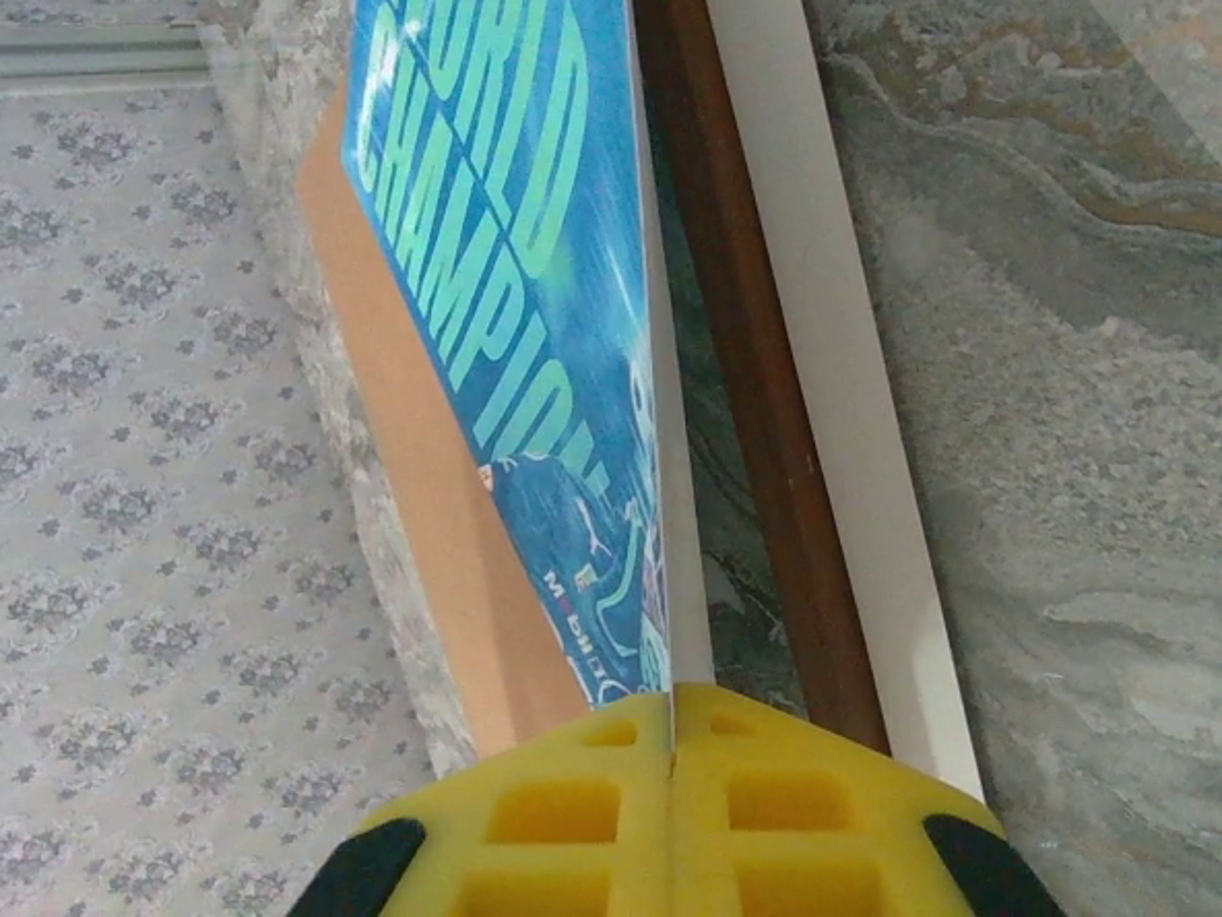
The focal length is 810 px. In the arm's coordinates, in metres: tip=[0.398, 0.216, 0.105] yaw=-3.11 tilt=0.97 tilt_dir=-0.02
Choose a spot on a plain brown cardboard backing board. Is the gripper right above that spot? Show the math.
Plain brown cardboard backing board: at (521, 690)
Going straight down, the gripper lands at: (1085, 507)
Error right in the picture ≈ -0.269 m
Error up in the picture ≈ -0.231 m
Picture right, in the arm's axes = (cos(yaw), sin(yaw)) = (cos(-3.11), sin(-3.11)) = (-1.000, -0.032)
Picture up, in the arm's axes = (-sin(yaw), cos(yaw)) = (0.032, -1.000)
Move = error right × picture right + error up × picture up = -0.269 × (-1.000, -0.032) + (-0.231) × (0.032, -1.000) = (0.262, 0.240) m
Target = tip + move = (0.398, 0.216) + (0.262, 0.240) = (0.660, 0.456) m
Length of the move = √(0.262² + 0.240²) = 0.355 m
Lined up (within 0.02 m)? 0.355 ≥ 0.02, so no
